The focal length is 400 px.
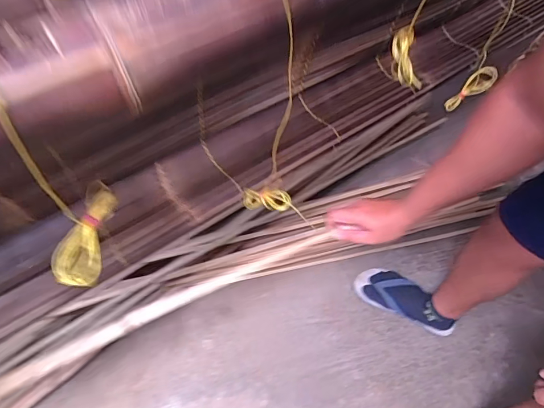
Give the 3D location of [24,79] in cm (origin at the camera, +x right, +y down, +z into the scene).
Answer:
(-14.4, -7.2, 22.8)

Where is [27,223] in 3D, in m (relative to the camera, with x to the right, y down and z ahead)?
(-0.312, 0.025, 0.502)

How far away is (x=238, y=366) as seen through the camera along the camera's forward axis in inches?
39.31

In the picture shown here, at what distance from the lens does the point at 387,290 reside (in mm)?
1076

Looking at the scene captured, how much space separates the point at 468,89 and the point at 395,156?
0.731 m

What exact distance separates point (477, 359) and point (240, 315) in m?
0.635

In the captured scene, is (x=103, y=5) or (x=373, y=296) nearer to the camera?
(x=103, y=5)

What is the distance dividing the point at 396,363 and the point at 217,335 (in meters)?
0.468

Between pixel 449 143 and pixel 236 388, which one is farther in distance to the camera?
pixel 449 143

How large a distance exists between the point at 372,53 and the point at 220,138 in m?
0.327

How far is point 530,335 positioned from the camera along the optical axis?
1.102 meters

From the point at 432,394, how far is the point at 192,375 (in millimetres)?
603

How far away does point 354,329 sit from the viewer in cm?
106.3

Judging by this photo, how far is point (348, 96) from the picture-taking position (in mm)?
721

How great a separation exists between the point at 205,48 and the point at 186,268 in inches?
30.05

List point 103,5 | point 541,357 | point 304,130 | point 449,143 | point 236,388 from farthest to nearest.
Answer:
point 449,143 → point 541,357 → point 236,388 → point 304,130 → point 103,5

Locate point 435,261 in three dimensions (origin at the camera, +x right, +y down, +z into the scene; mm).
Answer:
(479, 168, 1175)

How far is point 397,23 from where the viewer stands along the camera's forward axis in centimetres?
67.9

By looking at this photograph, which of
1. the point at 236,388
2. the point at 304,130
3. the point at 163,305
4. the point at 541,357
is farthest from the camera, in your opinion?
the point at 541,357

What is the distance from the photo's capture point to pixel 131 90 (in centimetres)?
26.0

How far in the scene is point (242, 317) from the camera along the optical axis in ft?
3.454

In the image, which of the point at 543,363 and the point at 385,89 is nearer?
the point at 385,89

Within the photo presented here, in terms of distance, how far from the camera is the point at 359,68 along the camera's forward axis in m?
0.721
